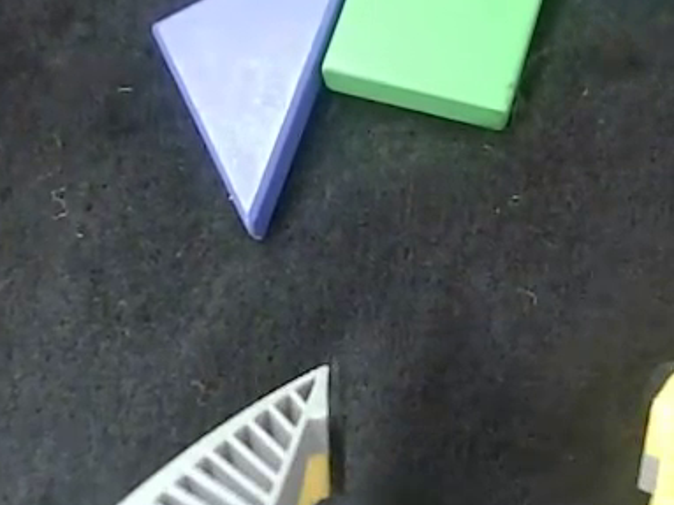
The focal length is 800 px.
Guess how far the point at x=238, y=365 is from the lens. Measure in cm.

about 15.5 centimetres

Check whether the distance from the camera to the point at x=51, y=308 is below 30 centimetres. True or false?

true

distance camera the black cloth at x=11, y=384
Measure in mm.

about 159 millimetres

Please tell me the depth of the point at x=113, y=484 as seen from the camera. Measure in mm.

about 153 millimetres

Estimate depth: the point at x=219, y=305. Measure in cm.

about 15.7 centimetres

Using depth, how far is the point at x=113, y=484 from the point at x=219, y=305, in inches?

about 1.5 inches

